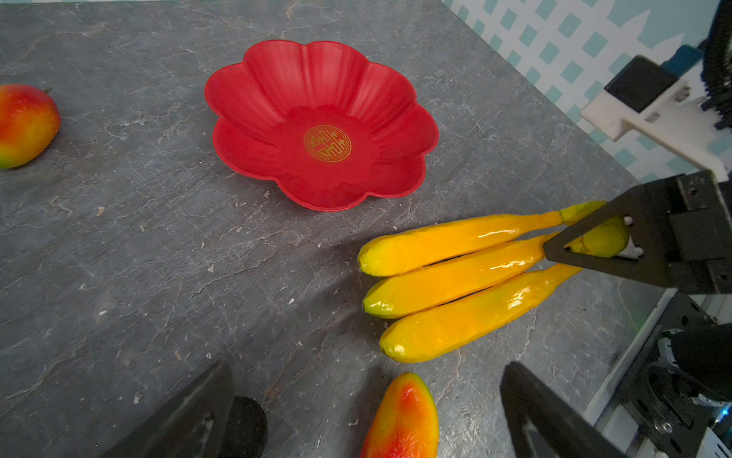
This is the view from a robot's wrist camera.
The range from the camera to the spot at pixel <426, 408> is 19 centimetres.
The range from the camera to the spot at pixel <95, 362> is 19 centimetres.
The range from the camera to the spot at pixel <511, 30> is 60 centimetres.
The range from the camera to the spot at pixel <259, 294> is 24 centimetres.
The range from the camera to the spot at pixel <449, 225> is 25 centimetres.
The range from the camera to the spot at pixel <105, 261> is 22 centimetres.
